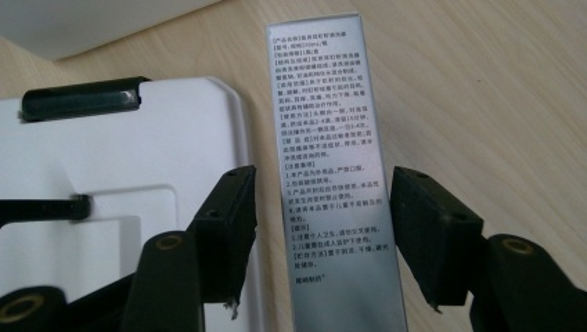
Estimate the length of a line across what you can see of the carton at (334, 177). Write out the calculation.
True size ≈ 3.5 cm
Endpoints: (281, 184), (384, 171)
Apparent size = √((384 − 281)² + (184 − 171)²) = 104 px
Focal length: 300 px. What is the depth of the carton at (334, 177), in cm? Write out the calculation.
Distance = focal length × true size ÷ apparent size = 300 × 3.5 ÷ 104 = 10.1 cm
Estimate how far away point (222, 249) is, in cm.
7.2
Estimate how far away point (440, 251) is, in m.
0.068
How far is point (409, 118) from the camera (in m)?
0.193
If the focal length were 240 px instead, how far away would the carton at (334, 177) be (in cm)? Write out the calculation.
Distance = focal length × true size ÷ apparent size = 240 × 3.5 ÷ 104 = 8.1 cm
